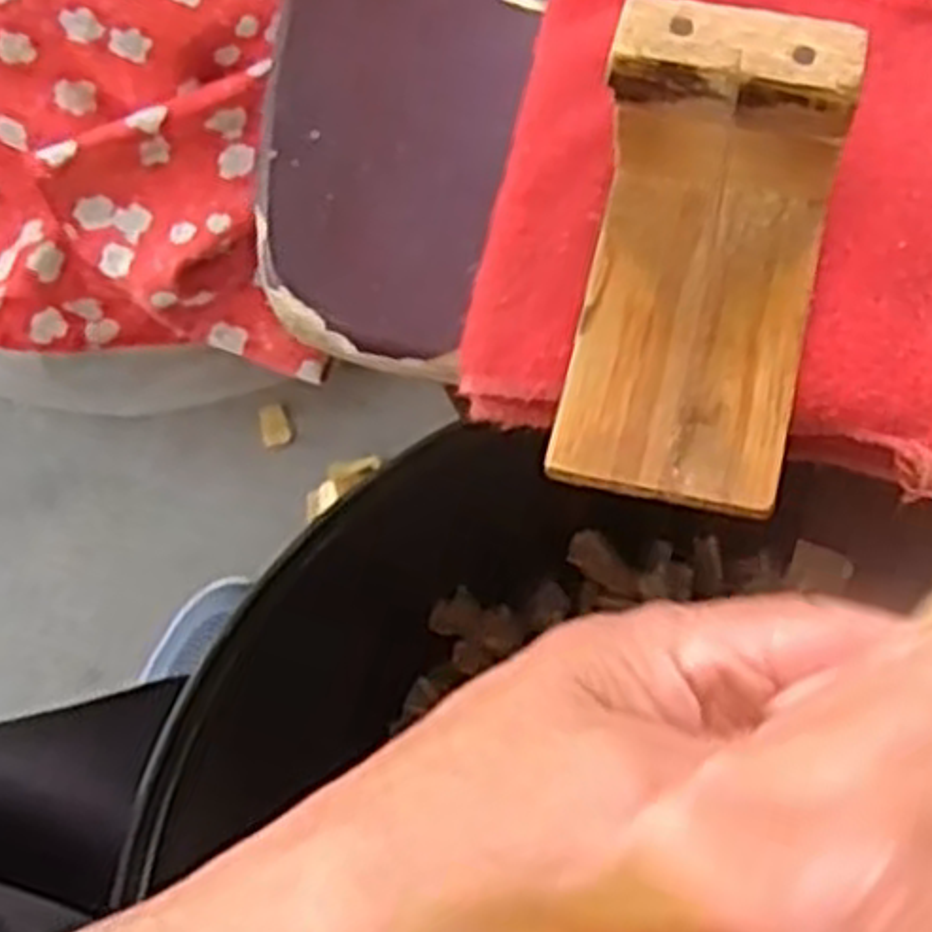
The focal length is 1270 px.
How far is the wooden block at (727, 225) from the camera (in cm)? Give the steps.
Endpoints: (746, 7), (654, 499)
Physical size ≈ 12.6 cm
Size in pixels = √((746 - 654)² + (499 - 7)²) = 501 px
Depth = focal length × physical size / size in pixels = 1270 × 12.6 / 501 = 31.9 cm
